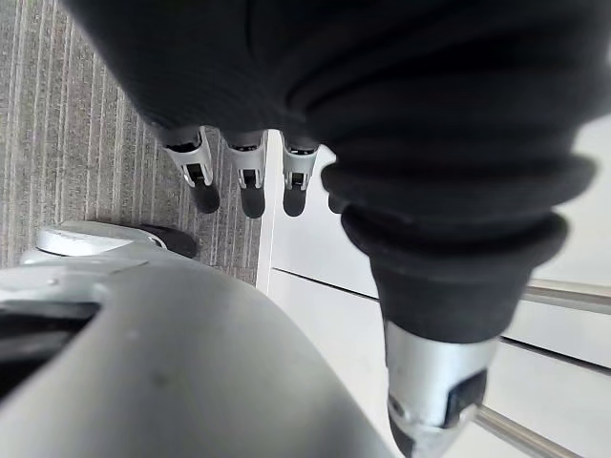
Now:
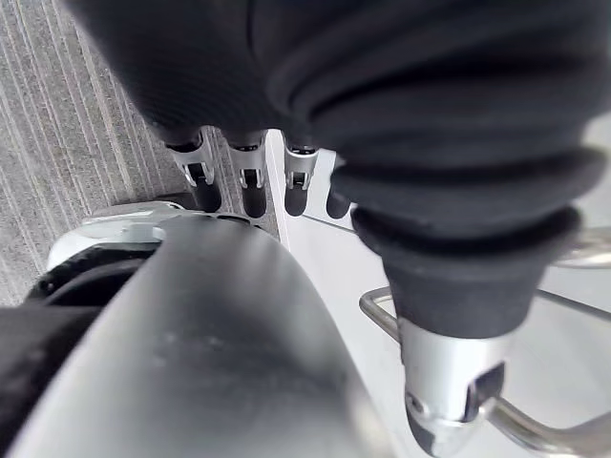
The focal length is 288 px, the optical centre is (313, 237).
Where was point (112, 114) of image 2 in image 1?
[126, 137]
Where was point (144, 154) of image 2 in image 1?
[145, 180]
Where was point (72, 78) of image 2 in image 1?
[98, 94]
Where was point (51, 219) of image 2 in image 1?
[12, 216]
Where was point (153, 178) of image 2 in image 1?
[144, 206]
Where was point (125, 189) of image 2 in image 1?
[110, 208]
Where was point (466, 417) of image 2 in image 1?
on the gripper
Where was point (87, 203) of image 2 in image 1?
[61, 211]
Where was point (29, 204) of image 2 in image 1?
out of view
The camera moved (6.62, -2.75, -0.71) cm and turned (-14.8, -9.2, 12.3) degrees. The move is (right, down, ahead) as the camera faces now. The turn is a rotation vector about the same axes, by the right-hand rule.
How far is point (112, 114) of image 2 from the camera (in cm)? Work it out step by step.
In image 1: (126, 137)
Lens distortion: small
With the camera's turn undone = (126, 137) rotated by (14.8, 9.2, -12.3) degrees = (146, 99)
Disparity in x = 146 − 112 = 34 px
Pixels from centre = 146 − 313 = -167 px
Depth = (focal length × move right − pixels from centre × move ahead) ÷ disparity = (288 × 6.62 − (-167) × (-0.71)) ÷ 34 = (1906.56 − 118.57) ÷ 34 = 1787.99 ÷ 34 = 52.6 cm
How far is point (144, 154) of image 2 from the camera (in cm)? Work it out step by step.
In image 1: (145, 180)
Lens distortion: small
With the camera's turn undone = (145, 180) rotated by (14.8, 9.2, -12.3) degrees = (177, 139)
Disparity in x = 177 − 144 = 33 px
Pixels from centre = 177 − 313 = -136 px
Depth = (focal length × move right − pixels from centre × move ahead) ÷ disparity = (288 × 6.62 − (-136) × (-0.71)) ÷ 33 = (1906.56 − 96.56) ÷ 33 = 1810 ÷ 33 = 54.8 cm
